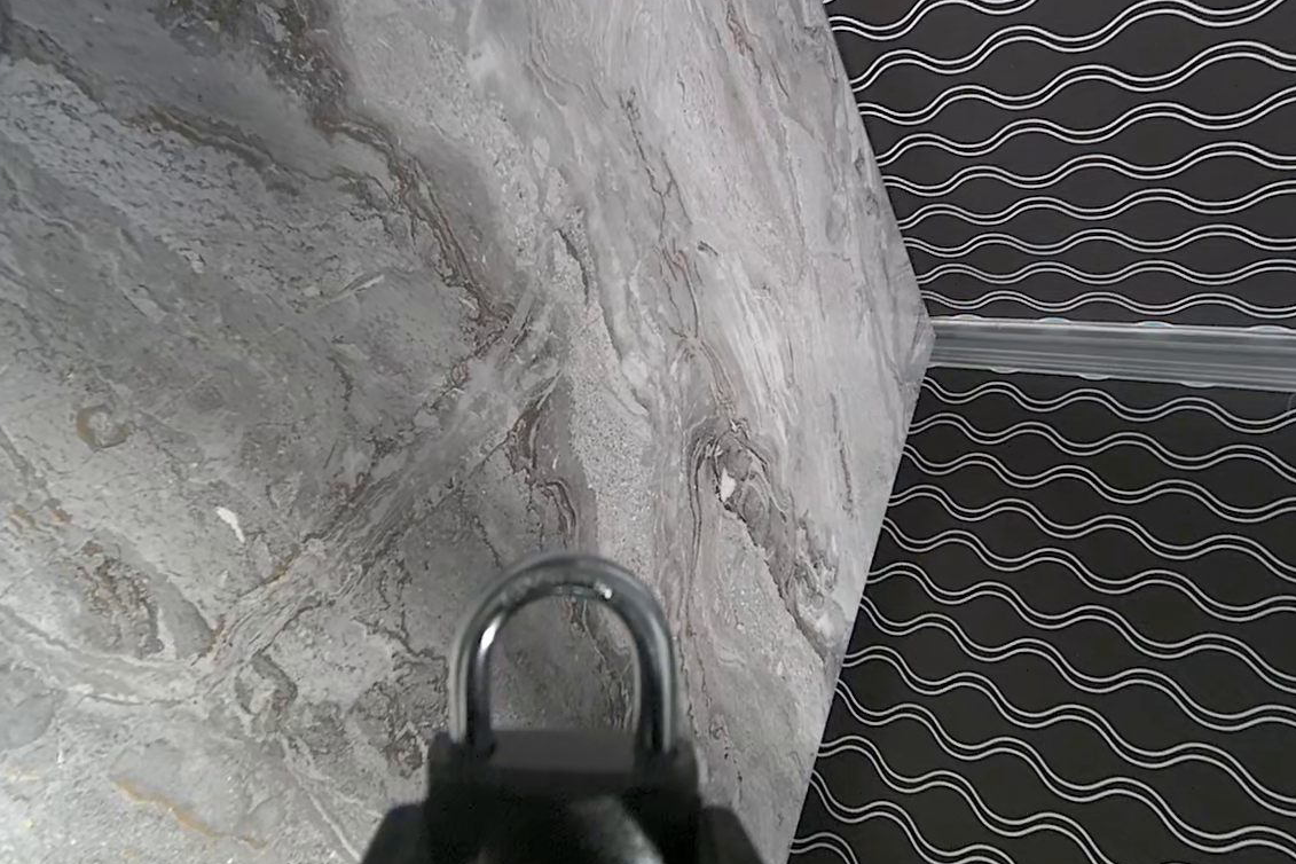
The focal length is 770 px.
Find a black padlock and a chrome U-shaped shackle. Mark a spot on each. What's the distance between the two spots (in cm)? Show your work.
Black padlock: at (559, 810), depth ~ 8.0 cm
Chrome U-shaped shackle: at (582, 576), depth ~ 8.9 cm
Gap across the image ~ 2.1 cm
Depth gap = 8.9 - 8.0 = 0.9 cm
Straight-line distance = sqrt(gap across the image**2 + depth gap**2) = sqrt(2.1**2 + 0.9**2) = 2.3 cm
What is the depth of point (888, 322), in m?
0.699
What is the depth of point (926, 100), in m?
0.624
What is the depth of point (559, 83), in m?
0.353
